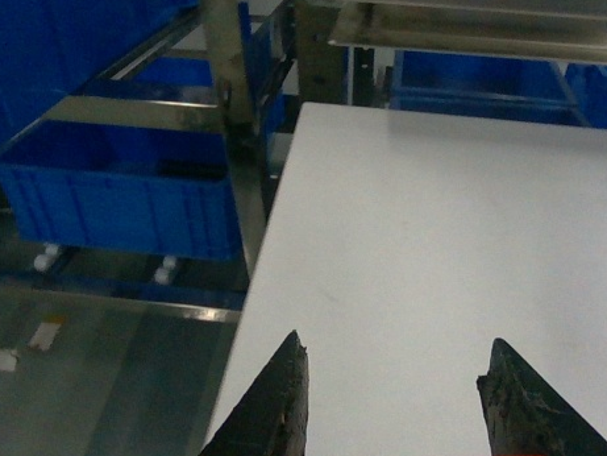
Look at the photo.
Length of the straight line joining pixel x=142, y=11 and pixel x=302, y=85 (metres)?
0.267

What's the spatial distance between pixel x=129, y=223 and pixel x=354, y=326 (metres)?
0.726

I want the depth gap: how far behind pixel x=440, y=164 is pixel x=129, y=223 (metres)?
0.545

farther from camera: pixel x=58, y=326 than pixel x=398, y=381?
Yes.

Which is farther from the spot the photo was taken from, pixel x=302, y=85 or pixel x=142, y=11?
pixel x=142, y=11

